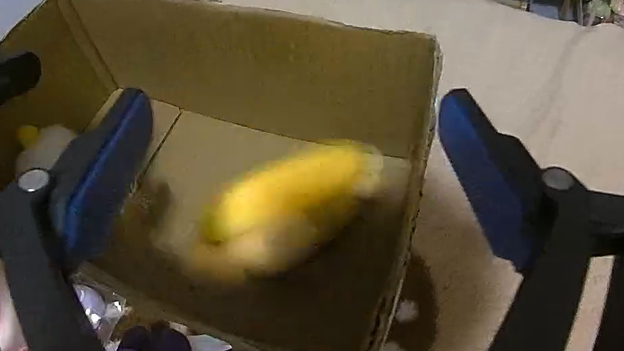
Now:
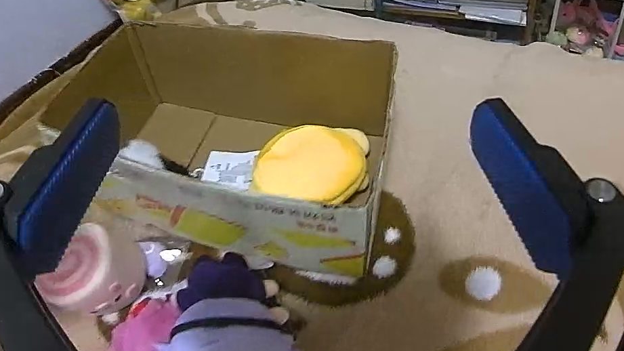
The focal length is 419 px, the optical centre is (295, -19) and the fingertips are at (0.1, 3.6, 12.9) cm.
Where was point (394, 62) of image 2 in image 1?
[436, 67]
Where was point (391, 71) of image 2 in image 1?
[431, 79]
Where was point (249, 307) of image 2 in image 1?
out of view
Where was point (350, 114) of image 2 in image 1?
[366, 127]
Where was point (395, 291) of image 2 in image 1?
out of view
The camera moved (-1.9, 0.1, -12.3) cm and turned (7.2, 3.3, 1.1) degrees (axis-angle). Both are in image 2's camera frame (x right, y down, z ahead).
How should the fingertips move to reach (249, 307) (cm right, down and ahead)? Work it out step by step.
Match in image 1: out of view, so can't triangulate
Depth: about 18.4 cm
Right of the camera: about -2.6 cm
Down from the camera: about 18.6 cm
From the fingertips = (right, down, depth) - fingertips = (-2.6, 18.6, 18.4) - (0.1, 3.6, 12.9) = (-2.7, 15.0, 5.5) cm
Between the fingers? no
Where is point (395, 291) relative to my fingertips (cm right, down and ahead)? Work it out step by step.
Match in image 1: out of view, so can't triangulate
Depth: about 22.4 cm
Right of the camera: about 6.8 cm
Down from the camera: about 21.3 cm
From the fingertips = (right, down, depth) - fingertips = (6.8, 21.3, 22.4) - (0.1, 3.6, 12.9) = (6.7, 17.7, 9.5) cm
Between the fingers? no
